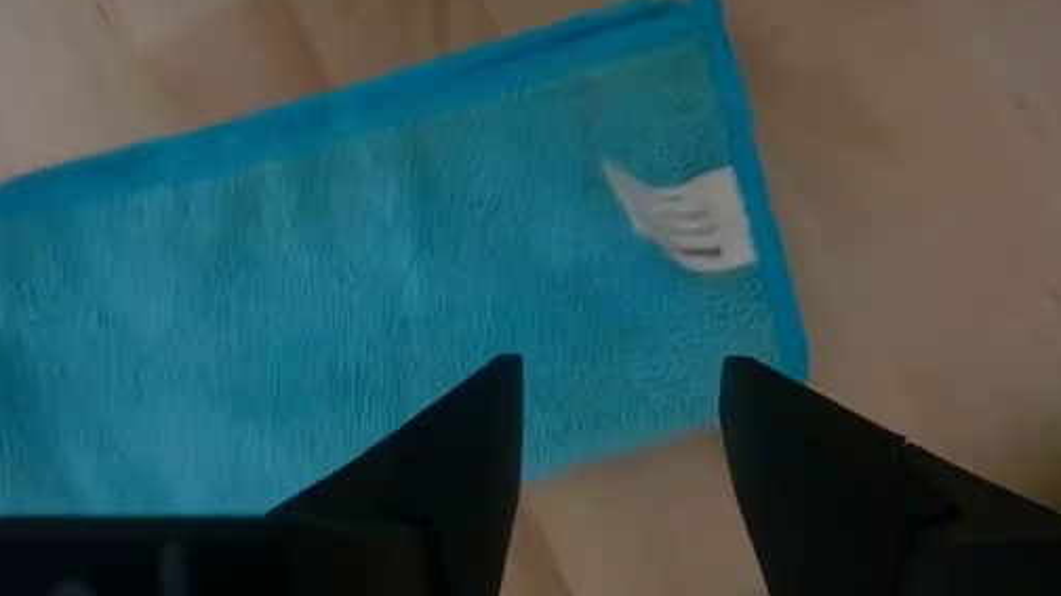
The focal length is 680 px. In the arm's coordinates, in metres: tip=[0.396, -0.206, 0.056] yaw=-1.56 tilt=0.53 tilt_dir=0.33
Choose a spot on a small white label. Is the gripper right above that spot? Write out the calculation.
Small white label: pixel (687, 215)
Spot straight below the gripper: (660, 389)
Offset right in the image ≈ 0.007 m
Offset up in the image ≈ 0.044 m
Image right, in the arm's axes = (cos(yaw), sin(yaw)) = (cos(-1.56), sin(-1.56)) = (0.011, -1.000)
Image up, in the arm's axes = (-sin(yaw), cos(yaw)) = (1.000, 0.011)
Move = offset right · image right + offset up · image up = 0.007 · (0.011, -1.000) + 0.044 · (1.000, 0.011) = (0.044, -0.007) m
Goal = tip + move = (0.396, -0.206) + (0.044, -0.007) = (0.440, -0.213) m
Length of the move = √(0.044² + (-0.007)²) = 0.045 m
Lined up (within 0.02 m)? 0.045 ≥ 0.02, so no
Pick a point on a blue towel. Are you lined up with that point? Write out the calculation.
Blue towel: pixel (215, 293)
Spot straight below the gripper: (660, 389)
Offset right in the image ≈ -0.122 m
Offset up in the image ≈ 0.026 m
Image right, in the arm's axes = (cos(yaw), sin(yaw)) = (cos(-1.56), sin(-1.56)) = (0.011, -1.000)
Image up, in the arm's axes = (-sin(yaw), cos(yaw)) = (1.000, 0.011)
Move = offset right · image right + offset up · image up = -0.122 · (0.011, -1.000) + 0.026 · (1.000, 0.011) = (0.025, 0.122) m
Goal = tip + move = (0.396, -0.206) + (0.025, 0.122) = (0.421, -0.084) m
Length of the move = √(0.025² + 0.122²) = 0.125 m
Lined up (within 0.02 m)? 0.125 ≥ 0.02, so no
